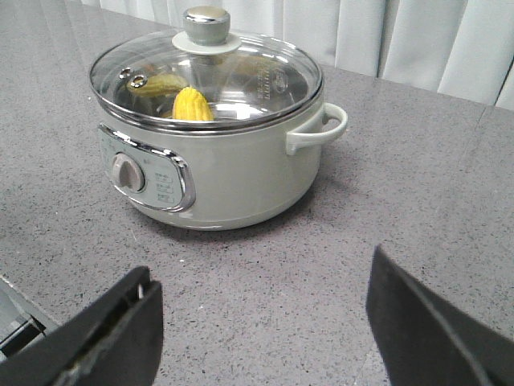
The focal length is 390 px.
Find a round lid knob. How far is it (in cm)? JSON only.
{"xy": [206, 23], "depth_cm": 37.2}
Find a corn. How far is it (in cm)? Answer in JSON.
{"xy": [189, 106], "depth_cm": 45.3}
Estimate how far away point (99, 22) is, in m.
0.982
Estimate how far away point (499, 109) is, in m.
0.638
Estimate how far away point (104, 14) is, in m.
1.034
